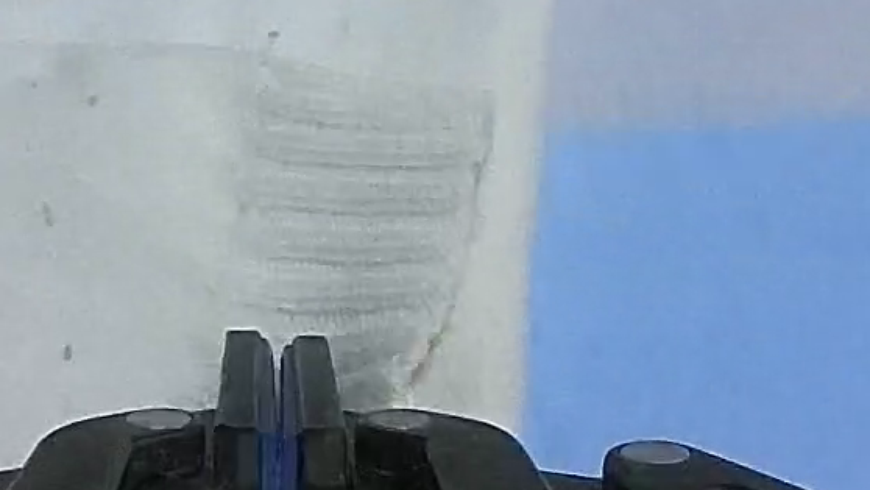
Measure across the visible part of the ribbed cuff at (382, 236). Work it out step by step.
True span ~ 3.6 cm
Endpoints: (237, 211), (469, 252)
Apparent span = sqrt((469 - 237)**2 + (252 - 211)**2) = 236 px
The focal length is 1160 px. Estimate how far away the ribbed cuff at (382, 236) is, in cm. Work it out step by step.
Distance = focal length * true span / apparent span = 1160 * 3.6 / 236 = 17.7 cm
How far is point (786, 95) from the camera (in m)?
0.194
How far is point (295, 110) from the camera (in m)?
0.193
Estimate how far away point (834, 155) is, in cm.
18.1
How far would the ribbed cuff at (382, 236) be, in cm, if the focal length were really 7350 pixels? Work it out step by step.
Distance = focal length * true span / apparent span = 7350 * 3.6 / 236 = 112.1 cm
